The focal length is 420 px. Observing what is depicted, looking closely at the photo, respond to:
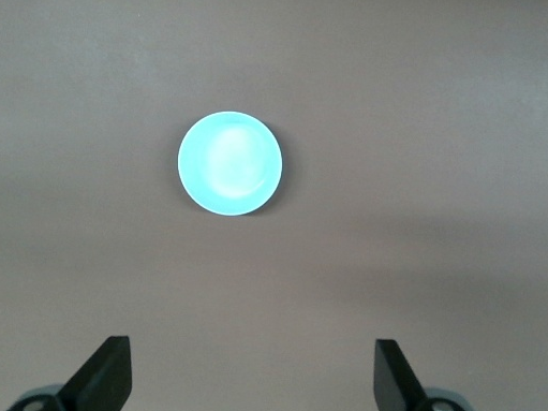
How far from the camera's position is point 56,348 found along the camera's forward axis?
22.66 inches

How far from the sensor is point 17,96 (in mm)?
516

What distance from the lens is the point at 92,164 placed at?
527 mm

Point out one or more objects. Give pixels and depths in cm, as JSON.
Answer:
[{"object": "sky-blue bowl", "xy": [230, 163], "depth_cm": 51.4}]

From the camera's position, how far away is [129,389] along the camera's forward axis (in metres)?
0.155

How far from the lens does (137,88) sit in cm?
50.7

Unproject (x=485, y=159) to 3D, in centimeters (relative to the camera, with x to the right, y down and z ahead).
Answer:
(26.1, -5.7, 50.3)

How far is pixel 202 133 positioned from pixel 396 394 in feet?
1.360

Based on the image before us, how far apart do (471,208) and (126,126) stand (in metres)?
0.444

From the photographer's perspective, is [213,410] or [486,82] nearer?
[486,82]

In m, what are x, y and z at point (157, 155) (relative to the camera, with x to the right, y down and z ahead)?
(-0.146, -0.063, 0.521)

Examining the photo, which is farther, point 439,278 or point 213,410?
point 213,410

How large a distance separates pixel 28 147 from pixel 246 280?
324mm

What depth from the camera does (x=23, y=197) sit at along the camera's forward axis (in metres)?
0.539

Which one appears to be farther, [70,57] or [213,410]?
[213,410]

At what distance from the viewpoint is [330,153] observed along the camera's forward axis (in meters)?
0.511

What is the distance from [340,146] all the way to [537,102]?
9.60 inches

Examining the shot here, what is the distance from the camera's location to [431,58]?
0.485m
